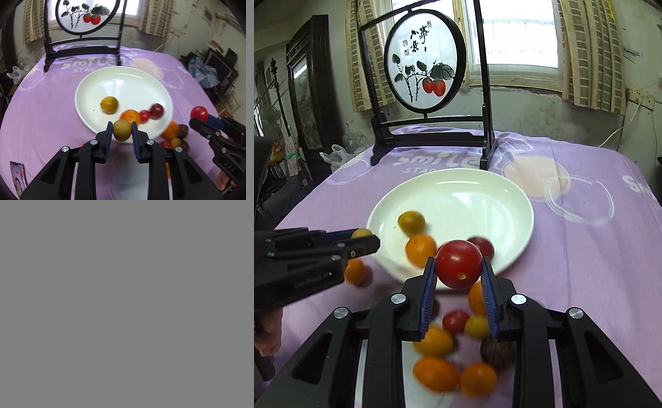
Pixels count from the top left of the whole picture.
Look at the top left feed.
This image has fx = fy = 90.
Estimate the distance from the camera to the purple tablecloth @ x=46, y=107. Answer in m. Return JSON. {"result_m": 0.204}
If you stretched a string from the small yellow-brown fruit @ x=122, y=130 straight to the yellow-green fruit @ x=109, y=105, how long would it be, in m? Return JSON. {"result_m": 0.099}
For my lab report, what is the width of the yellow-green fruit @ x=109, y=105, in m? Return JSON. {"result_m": 0.039}
